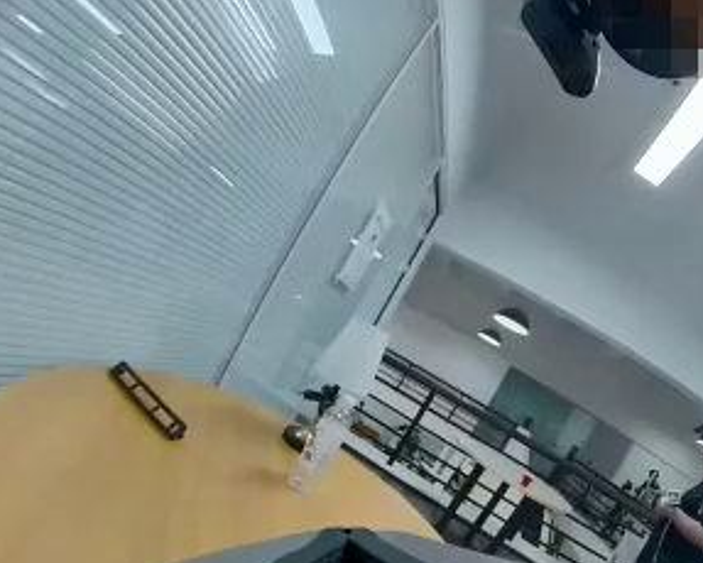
[request] is the small black bar at pixel (148,400) more distant from the lens than the point at (253,361)
(Y/N)
If it isn't there, say "unknown".
[reply] N
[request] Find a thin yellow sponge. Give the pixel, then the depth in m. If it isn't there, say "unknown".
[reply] unknown
[request] Is the point at (576,177) or the point at (236,370) the nearer one? Use a full sentence.
[reply] The nearer to the camera, of the point at (576,177) and the point at (236,370), is the point at (236,370).
[request] How far does the point at (562,294) sit from the point at (358,302)? Use a full sentence.
[reply] A string stretched from the point at (358,302) to the point at (562,294) would measure 1.99 m.
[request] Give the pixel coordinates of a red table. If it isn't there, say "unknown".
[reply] unknown
